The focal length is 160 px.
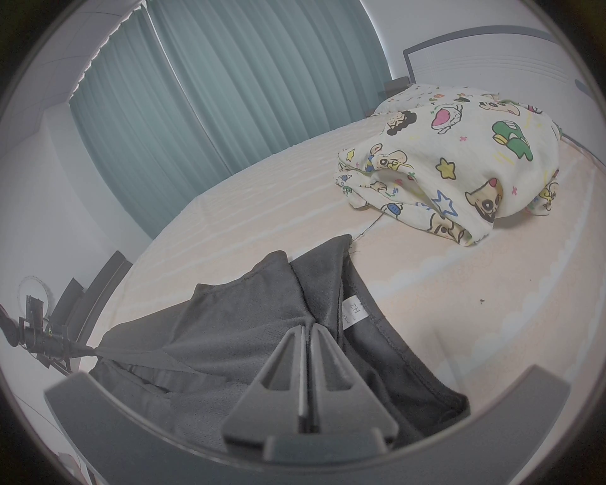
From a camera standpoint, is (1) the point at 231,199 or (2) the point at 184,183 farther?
(2) the point at 184,183

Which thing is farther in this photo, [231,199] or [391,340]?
[231,199]

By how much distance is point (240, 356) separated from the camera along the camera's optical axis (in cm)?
11.3

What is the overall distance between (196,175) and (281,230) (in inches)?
67.41

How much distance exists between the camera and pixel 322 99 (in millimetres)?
1106

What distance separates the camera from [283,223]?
26.1 cm

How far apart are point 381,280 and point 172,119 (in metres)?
1.963

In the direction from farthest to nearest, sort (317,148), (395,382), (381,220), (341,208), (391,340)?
(317,148)
(341,208)
(381,220)
(391,340)
(395,382)

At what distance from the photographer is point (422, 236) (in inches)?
5.50

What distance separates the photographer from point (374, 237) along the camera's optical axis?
164 millimetres

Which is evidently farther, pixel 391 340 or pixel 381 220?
pixel 381 220

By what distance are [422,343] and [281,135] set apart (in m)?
1.578

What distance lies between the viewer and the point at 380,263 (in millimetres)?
140

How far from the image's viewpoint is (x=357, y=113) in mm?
1208

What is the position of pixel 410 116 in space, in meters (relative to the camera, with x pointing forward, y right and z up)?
(0.151, 0.136, 0.159)

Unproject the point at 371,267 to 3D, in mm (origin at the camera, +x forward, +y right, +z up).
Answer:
(141, 62, -22)

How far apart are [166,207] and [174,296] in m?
2.058

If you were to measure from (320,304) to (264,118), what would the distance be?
155.7 centimetres

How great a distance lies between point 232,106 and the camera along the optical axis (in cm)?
106.6

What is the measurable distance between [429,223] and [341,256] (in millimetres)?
94

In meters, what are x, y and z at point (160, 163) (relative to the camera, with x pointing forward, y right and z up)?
(1.282, -1.500, 0.839)

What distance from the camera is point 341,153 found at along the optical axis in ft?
0.914

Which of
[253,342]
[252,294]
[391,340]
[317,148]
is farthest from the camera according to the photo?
[317,148]
